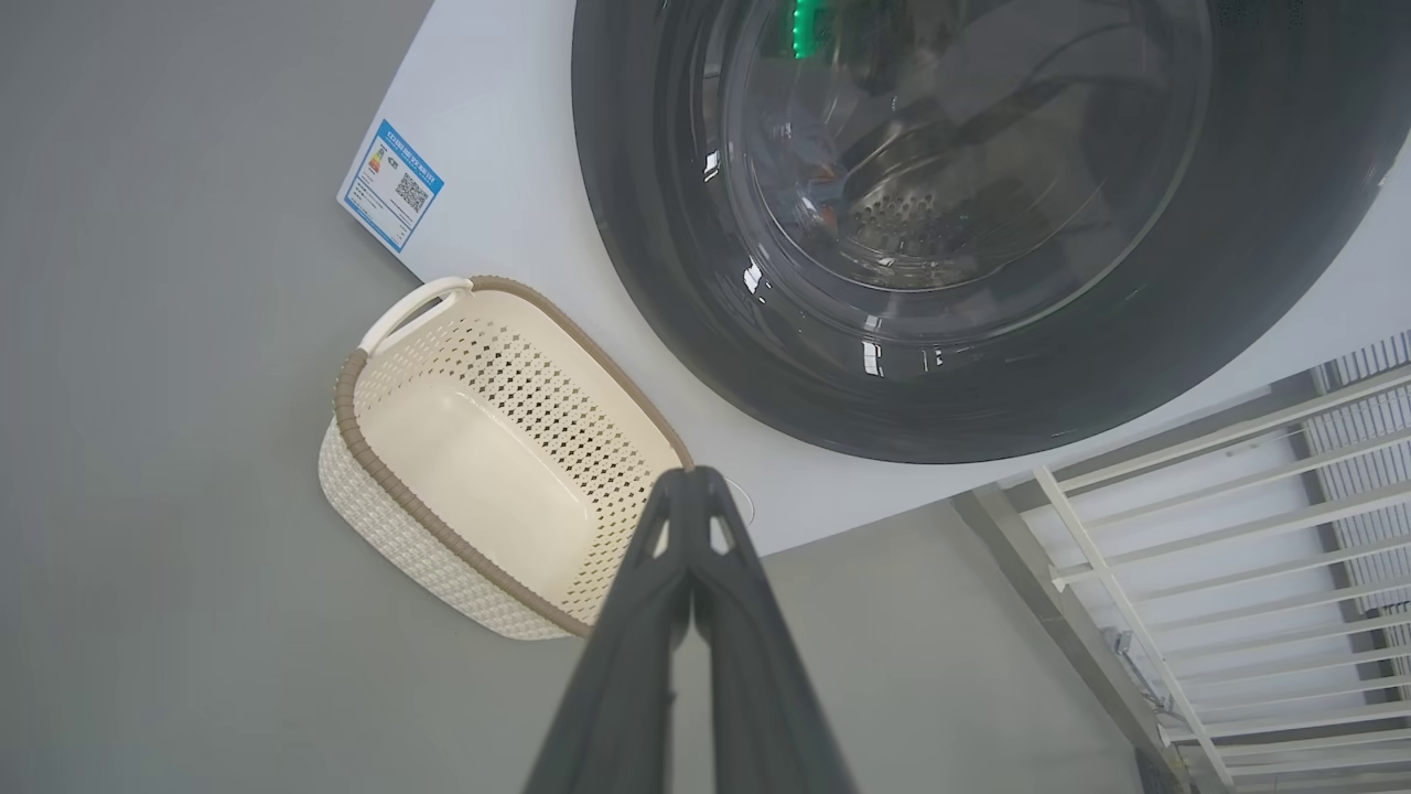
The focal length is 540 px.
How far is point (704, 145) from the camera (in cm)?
38.0
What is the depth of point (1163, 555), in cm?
126.4
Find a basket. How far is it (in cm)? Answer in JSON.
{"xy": [497, 453], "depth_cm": 53.1}
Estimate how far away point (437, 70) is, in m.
0.396
